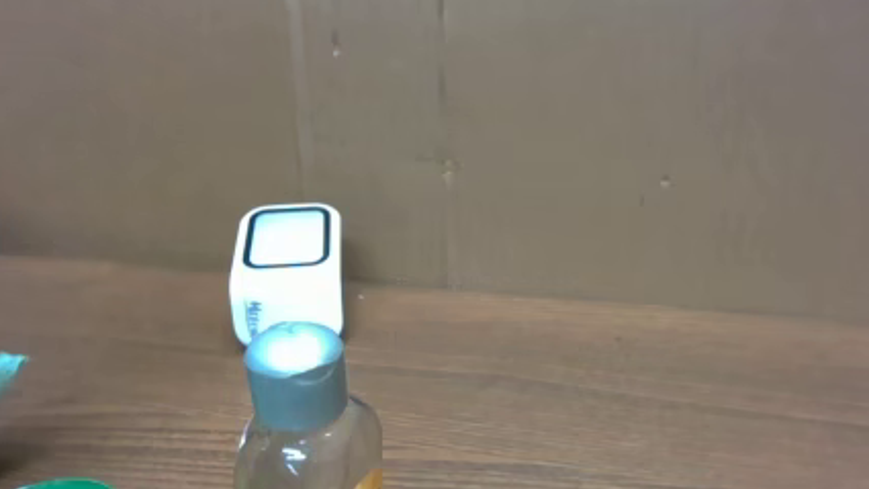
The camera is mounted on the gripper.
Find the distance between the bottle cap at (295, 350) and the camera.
206 mm from the camera.
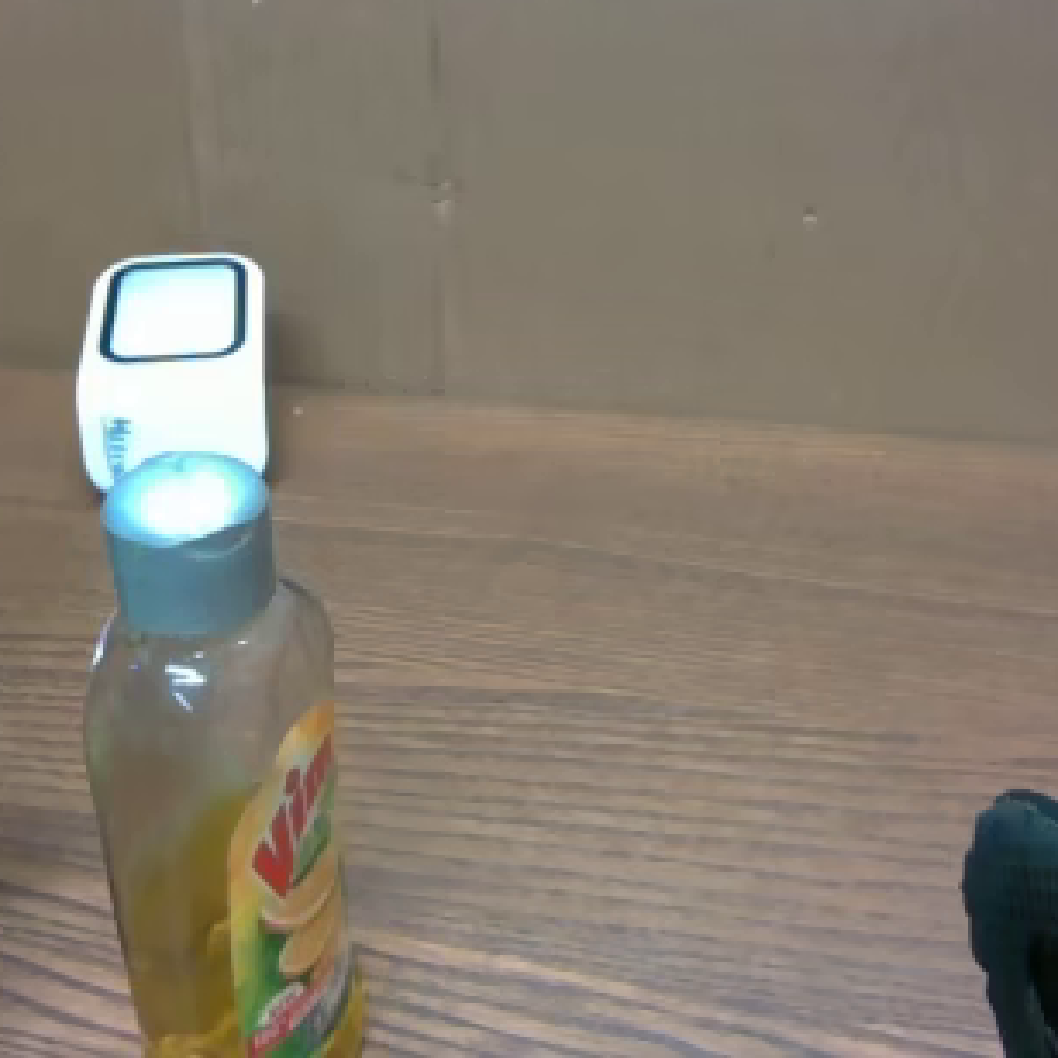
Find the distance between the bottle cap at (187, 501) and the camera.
206 mm from the camera.
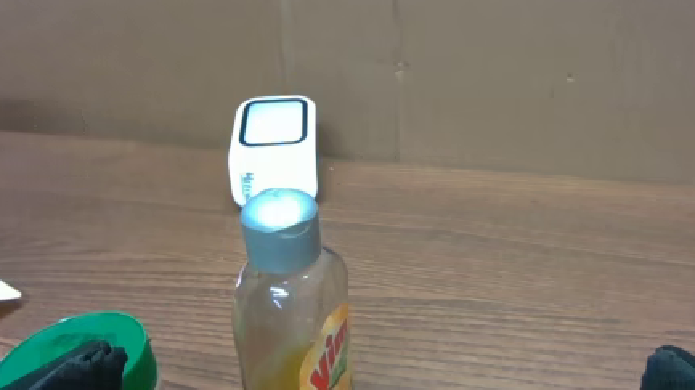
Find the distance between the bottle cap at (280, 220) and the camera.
203 mm from the camera.
